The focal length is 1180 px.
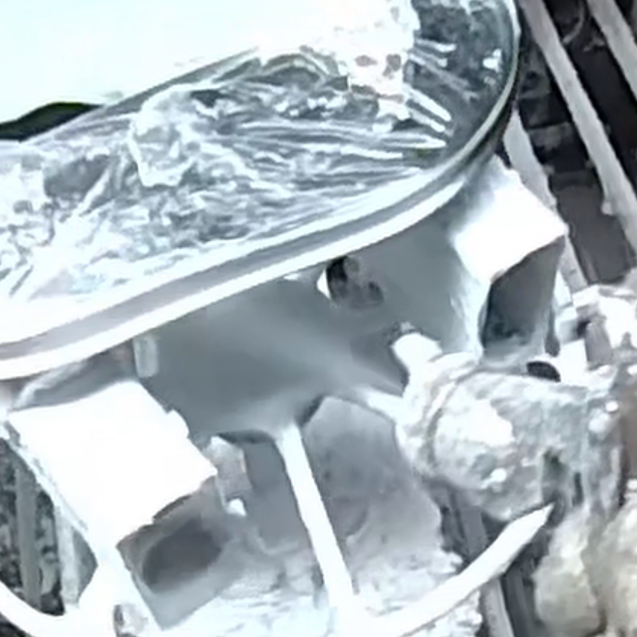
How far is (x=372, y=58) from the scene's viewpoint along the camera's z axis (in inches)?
16.85

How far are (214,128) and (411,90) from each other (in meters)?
0.070

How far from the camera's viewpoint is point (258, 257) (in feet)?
1.267

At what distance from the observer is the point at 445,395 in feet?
0.907

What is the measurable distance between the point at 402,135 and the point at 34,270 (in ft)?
0.428

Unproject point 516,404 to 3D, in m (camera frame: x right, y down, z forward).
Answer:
(0.045, 0.019, 0.262)

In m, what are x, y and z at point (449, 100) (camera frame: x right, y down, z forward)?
(0.046, -0.076, 0.420)

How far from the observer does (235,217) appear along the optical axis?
394 mm

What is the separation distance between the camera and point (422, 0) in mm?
438

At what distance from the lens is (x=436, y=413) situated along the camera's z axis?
0.276 m

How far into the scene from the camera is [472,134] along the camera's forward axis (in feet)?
1.357

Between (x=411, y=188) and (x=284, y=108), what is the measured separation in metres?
0.059

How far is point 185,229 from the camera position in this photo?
39.2cm

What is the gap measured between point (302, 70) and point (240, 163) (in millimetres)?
47

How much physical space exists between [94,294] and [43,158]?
54 mm

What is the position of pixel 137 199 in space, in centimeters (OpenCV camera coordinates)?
(-5.8, -3.8, 39.8)

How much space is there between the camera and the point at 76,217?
39.6 cm
